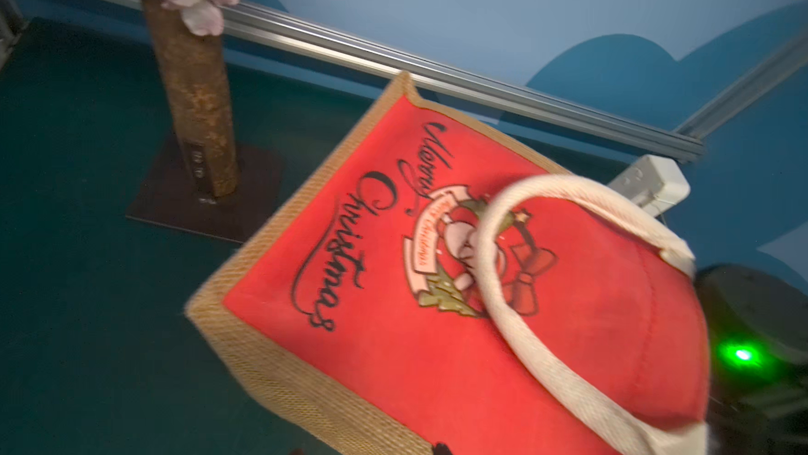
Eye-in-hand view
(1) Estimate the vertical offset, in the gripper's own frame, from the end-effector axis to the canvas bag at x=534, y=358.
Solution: Move the gripper 37 mm down.
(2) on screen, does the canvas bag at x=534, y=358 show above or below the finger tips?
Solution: In the shot, the canvas bag at x=534, y=358 is above the finger tips.
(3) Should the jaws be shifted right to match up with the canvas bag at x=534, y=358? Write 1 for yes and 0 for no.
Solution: 1
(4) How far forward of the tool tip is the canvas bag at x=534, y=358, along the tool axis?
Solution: Around 74 mm to go.
